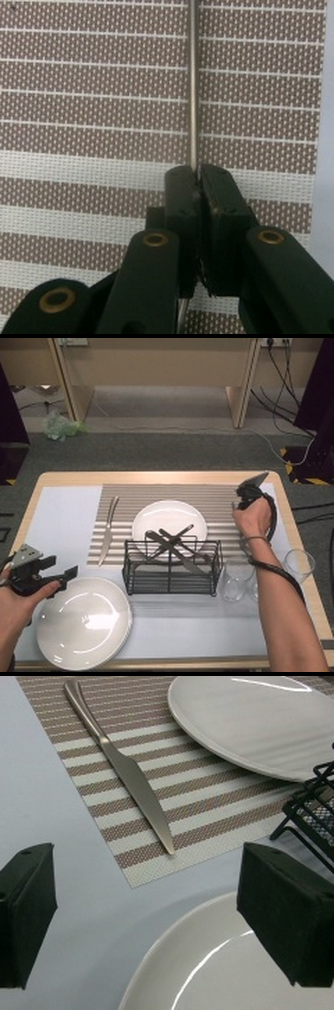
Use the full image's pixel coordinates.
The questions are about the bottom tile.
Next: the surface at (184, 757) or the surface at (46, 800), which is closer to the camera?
surface at (46, 800)
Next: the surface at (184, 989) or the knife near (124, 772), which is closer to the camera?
surface at (184, 989)
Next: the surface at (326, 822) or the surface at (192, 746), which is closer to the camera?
surface at (326, 822)
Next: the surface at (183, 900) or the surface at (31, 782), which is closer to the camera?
surface at (183, 900)
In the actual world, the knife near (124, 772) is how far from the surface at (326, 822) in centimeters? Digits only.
14.8
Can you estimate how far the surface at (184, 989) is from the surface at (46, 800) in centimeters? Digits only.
15.3
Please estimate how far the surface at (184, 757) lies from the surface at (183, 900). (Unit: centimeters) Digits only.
14.1
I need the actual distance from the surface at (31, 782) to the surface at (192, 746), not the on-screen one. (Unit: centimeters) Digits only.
15.1
